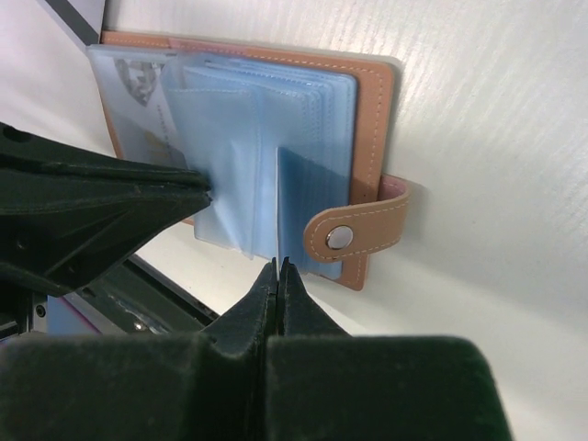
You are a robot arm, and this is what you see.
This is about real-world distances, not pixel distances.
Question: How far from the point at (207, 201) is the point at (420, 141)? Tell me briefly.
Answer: Somewhere around 0.105 m.

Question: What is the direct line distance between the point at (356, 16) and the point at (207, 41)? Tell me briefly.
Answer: Close to 0.065 m.

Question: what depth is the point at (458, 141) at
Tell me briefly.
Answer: I'd say 0.117 m.

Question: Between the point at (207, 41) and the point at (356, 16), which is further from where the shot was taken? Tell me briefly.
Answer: The point at (207, 41) is more distant.

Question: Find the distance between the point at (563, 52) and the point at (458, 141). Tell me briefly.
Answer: 0.034 m

